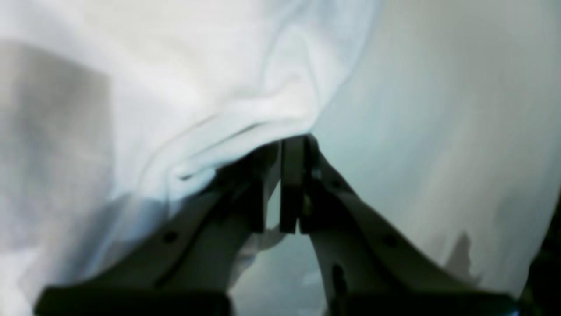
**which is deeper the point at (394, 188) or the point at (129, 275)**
the point at (394, 188)

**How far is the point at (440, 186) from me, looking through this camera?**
roughly 6.7 inches

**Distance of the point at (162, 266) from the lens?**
roughly 2.1 inches

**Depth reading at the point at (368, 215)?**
roughly 2.8 inches

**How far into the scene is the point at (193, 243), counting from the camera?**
roughly 2.4 inches

